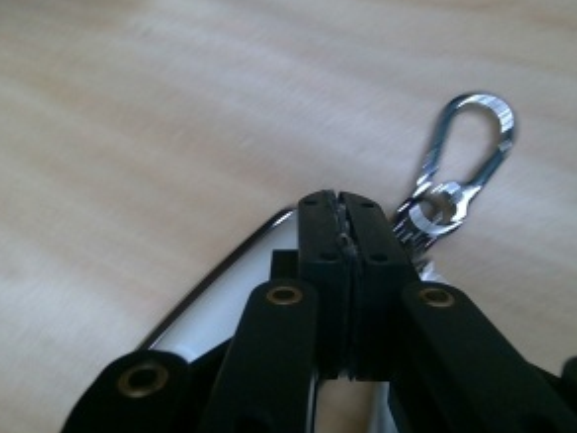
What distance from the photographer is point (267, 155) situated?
0.12 meters

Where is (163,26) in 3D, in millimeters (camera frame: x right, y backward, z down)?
(-38, -131, -58)

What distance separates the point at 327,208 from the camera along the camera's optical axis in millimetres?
95

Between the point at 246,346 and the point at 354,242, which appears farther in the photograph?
the point at 354,242

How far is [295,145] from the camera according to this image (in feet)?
0.41

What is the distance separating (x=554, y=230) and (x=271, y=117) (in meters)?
0.09

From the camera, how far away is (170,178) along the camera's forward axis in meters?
0.12

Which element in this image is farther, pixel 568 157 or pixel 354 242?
pixel 568 157

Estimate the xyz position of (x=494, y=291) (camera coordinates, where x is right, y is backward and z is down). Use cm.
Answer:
(5.8, -11.8, 2.1)

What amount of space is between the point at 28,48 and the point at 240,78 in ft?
0.21

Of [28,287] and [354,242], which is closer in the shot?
[354,242]

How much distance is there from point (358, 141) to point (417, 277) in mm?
57

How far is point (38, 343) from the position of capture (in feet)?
0.39

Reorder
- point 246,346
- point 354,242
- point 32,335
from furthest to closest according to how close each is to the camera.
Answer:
point 32,335 → point 354,242 → point 246,346

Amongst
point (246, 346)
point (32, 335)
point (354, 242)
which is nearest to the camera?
point (246, 346)

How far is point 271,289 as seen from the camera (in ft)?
0.25

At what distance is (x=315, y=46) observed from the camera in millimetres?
130

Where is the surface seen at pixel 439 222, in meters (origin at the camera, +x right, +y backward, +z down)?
(0.043, -0.120, 0.002)

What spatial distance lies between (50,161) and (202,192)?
4.6cm

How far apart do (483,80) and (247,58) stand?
0.233ft

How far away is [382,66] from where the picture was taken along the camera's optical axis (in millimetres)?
128

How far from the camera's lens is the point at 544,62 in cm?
12.7

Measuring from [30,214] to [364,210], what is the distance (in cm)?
9.5
